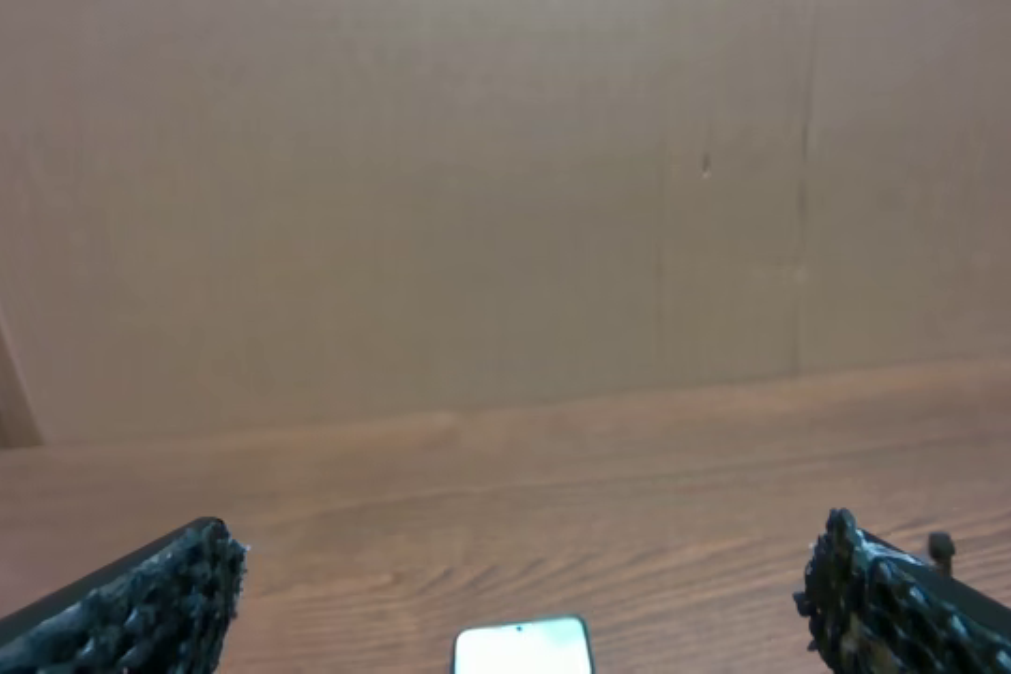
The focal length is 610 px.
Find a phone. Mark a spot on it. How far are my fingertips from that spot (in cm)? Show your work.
Where the fingertips would meet: pixel (527, 553), depth ~ 9.5 cm
Phone: pixel (542, 646), depth ~ 33.4 cm
Ahead = object depth - fingertip depth = 33.4 - 9.5 = 23.9 cm
Right of the fingertips ~ 0.6 cm
Down from the fingertips ~ 13.7 cm
Straight-line distance = sqrt(ahead**2 + right**2 + down**2) = sqrt(23.9**2 + 0.6**2 + 13.7**2) = 27.6 cm
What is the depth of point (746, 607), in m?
0.36
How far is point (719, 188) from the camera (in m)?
0.60
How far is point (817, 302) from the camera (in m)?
0.64
